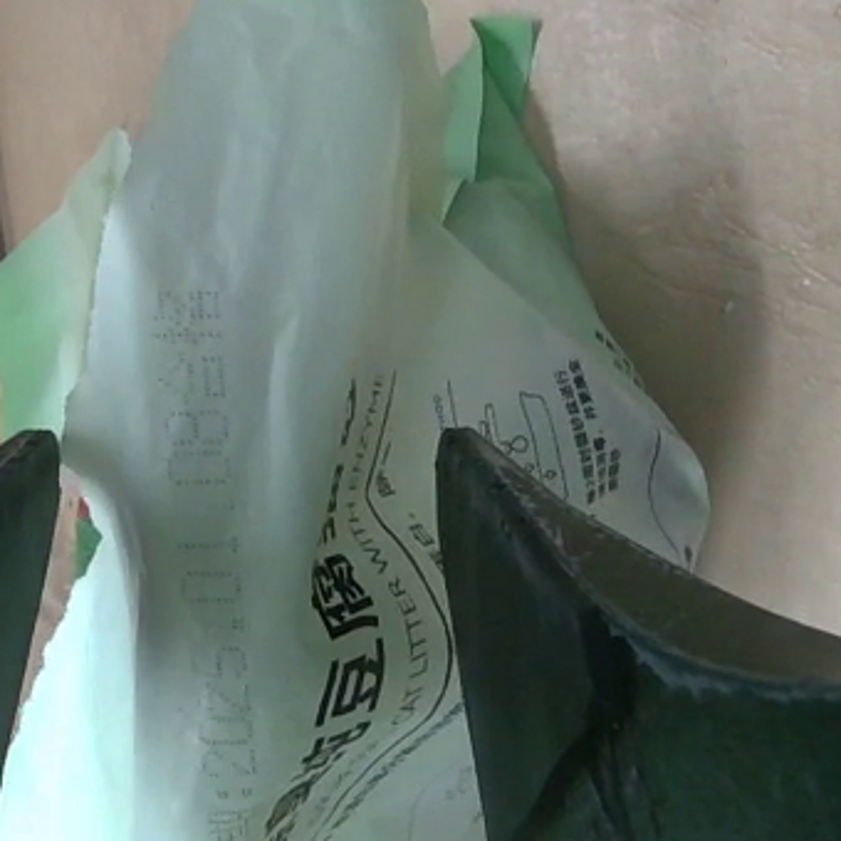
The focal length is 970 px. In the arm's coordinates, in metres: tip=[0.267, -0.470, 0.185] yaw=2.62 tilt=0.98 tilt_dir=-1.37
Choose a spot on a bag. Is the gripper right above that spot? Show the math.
Bag: pixel (288, 429)
Spot straight below the gripper: (386, 405)
Gap right in the picture ≈ 0.020 m (measured in the arm's xy plane; from this camera angle, the point appears left of the landing spot)
Gap up in the picture ≈ 0.010 m (measured in the arm's xy plane; from this camera angle, the point appears below the landing spot)
Picture right, in the arm's axes = (cos(yaw), sin(yaw)) = (cos(2.62), sin(2.62)) = (-0.867, 0.498)
Picture up, in the arm's axes = (-sin(yaw), cos(yaw)) = (-0.498, -0.867)
Move = gap right × picture right + gap up × picture up = 0.020 × (-0.867, 0.498) + 0.010 × (-0.498, -0.867) = (-0.022, 0.001) m
Target = tip + move = (0.267, -0.470) + (-0.022, 0.001) = (0.245, -0.469) m
Length of the move = √((-0.022)² + 0.001²) = 0.022 m
Lined up (within 0.02 m)? 0.022 ≥ 0.02, so no
